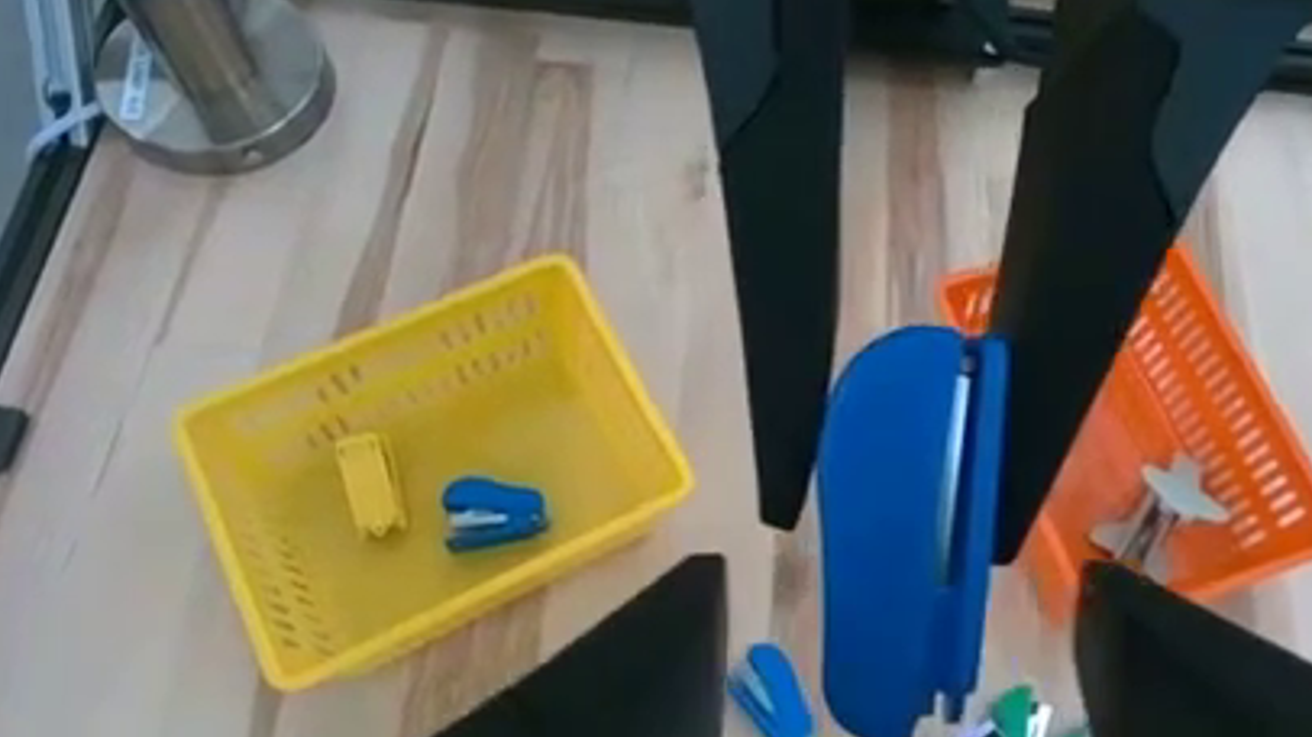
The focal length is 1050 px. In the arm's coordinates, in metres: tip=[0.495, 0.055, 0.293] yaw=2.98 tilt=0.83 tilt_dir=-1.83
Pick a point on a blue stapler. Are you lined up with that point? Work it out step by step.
Blue stapler: pixel (899, 564)
Where the gripper would land, going straight down: (906, 599)
Offset right in the image ≈ -0.004 m
Offset up in the image ≈ -0.001 m
Image right, in the arm's axes = (cos(yaw), sin(yaw)) = (cos(2.98), sin(2.98)) = (-0.987, 0.161)
Image up, in the arm's axes = (-sin(yaw), cos(yaw)) = (-0.161, -0.987)
Move = offset right × image right + offset up × image up = -0.004 × (-0.987, 0.161) + (-0.001) × (-0.161, -0.987) = (0.004, 0.000) m
New position = tip + move = (0.495, 0.055) + (0.004, 0.000) = (0.499, 0.055) m
Distance to move = √(0.004² + 0.000²) = 0.004 m
Lined up (within 0.02 m)? 0.004 < 0.02, so yes
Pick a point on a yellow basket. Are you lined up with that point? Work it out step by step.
Yellow basket: pixel (421, 450)
Where the gripper would land, going straight down: (906, 599)
Offset right in the image ≈ -0.138 m
Offset up in the image ≈ 0.148 m
Image right, in the arm's axes = (cos(yaw), sin(yaw)) = (cos(2.98), sin(2.98)) = (-0.987, 0.161)
Image up, in the arm's axes = (-sin(yaw), cos(yaw)) = (-0.161, -0.987)
Move = offset right × image right + offset up × image up = -0.138 × (-0.987, 0.161) + 0.148 × (-0.161, -0.987) = (0.112, -0.168) m
New position = tip + move = (0.495, 0.055) + (0.112, -0.168) = (0.607, -0.113) m
Distance to move = √(0.112² + (-0.168)²) = 0.202 m
Lined up (within 0.02 m)? 0.202 ≥ 0.02, so no
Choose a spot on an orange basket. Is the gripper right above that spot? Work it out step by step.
Orange basket: pixel (1210, 434)
Where the gripper would land, going straight down: (906, 599)
Offset right in the image ≈ 0.189 m
Offset up in the image ≈ 0.163 m
Image right, in the arm's axes = (cos(yaw), sin(yaw)) = (cos(2.98), sin(2.98)) = (-0.987, 0.161)
Image up, in the arm's axes = (-sin(yaw), cos(yaw)) = (-0.161, -0.987)
Move = offset right × image right + offset up × image up = 0.189 × (-0.987, 0.161) + 0.163 × (-0.161, -0.987) = (-0.213, -0.130) m
New position = tip + move = (0.495, 0.055) + (-0.213, -0.130) = (0.282, -0.075) m
Distance to move = √((-0.213)² + (-0.130)²) = 0.250 m
Lined up (within 0.02 m)? 0.250 ≥ 0.02, so no
